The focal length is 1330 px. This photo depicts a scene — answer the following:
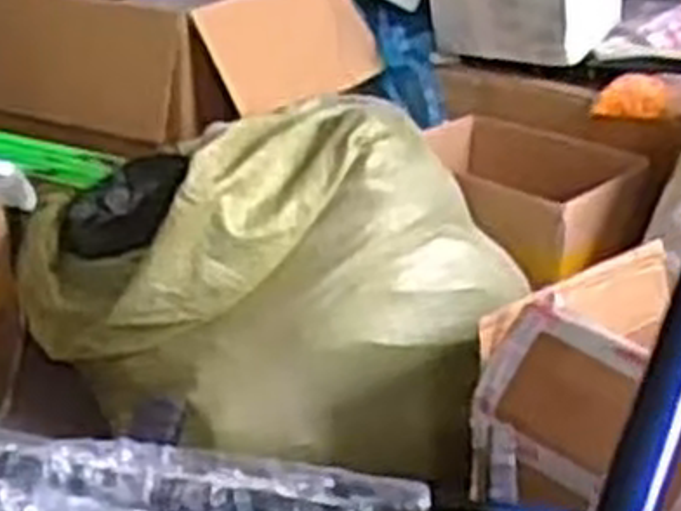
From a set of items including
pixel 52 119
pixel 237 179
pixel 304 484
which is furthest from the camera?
pixel 52 119

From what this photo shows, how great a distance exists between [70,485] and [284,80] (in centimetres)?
149.3

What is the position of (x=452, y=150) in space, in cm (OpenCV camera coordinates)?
(21.4, -19.9, 254.9)

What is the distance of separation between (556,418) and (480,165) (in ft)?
3.395

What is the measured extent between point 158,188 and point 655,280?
2.386ft

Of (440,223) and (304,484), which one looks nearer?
(304,484)

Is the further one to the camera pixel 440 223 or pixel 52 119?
pixel 52 119

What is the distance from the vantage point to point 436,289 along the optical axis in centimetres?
196.8

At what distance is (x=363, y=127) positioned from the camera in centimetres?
200.4

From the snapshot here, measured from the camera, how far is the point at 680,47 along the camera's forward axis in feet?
8.155

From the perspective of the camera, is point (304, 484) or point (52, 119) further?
point (52, 119)

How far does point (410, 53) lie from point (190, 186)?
902mm

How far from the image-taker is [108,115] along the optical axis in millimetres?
2359

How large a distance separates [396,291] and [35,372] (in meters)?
0.619

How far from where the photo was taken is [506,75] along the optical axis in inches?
102.60

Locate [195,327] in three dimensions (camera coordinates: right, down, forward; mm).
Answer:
(-206, 104, 1930)

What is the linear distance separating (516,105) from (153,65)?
2.281 feet

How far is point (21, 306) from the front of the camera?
212.3 cm

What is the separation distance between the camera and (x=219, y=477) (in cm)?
101.2

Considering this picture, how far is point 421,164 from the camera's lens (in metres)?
2.046

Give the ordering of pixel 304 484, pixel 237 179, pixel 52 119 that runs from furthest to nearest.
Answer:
pixel 52 119, pixel 237 179, pixel 304 484

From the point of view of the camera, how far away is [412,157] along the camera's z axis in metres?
2.040

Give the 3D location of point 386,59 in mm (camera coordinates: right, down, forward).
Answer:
(92, -375, 2622)
